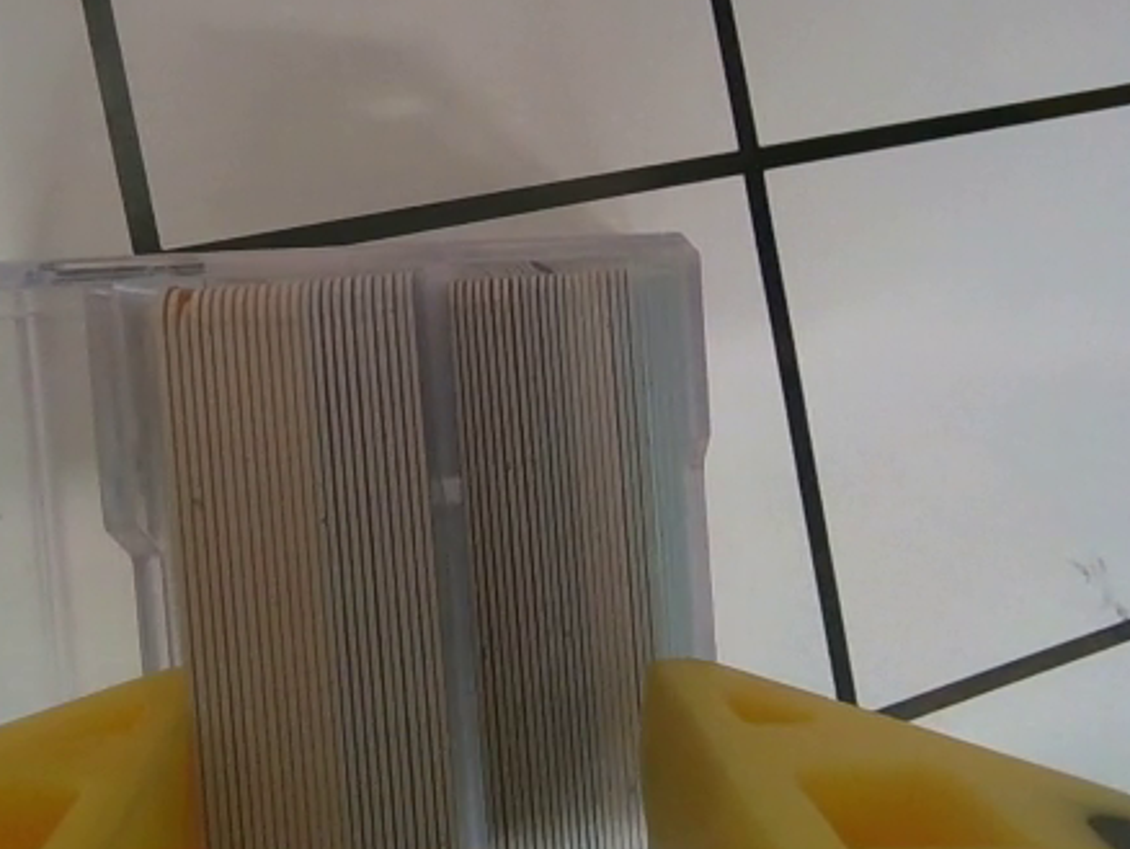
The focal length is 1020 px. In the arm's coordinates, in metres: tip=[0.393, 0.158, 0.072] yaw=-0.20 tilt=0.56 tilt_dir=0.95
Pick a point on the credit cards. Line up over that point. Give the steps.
Credit cards: at (365, 563)
Spot straight below the gripper: (437, 717)
Error right in the image: about -0.007 m
Error up in the image: about 0.015 m
Image right, in the arm's axes = (cos(yaw), sin(yaw)) = (cos(-0.20), sin(-0.20)) = (0.980, -0.199)
Image up, in the arm's axes = (-sin(yaw), cos(yaw)) = (0.199, 0.980)
Move = error right * image right + error up * image up = -0.007 * (0.980, -0.199) + 0.015 * (0.199, 0.980) = (-0.004, 0.016) m
Target = tip + move = (0.393, 0.158) + (-0.004, 0.016) = (0.389, 0.174) m
Distance to move = sqrt((-0.004)^2 + 0.016^2) = 0.016 m
Lined up to begin with (within 0.02 m)? 0.016 < 0.02, so yes
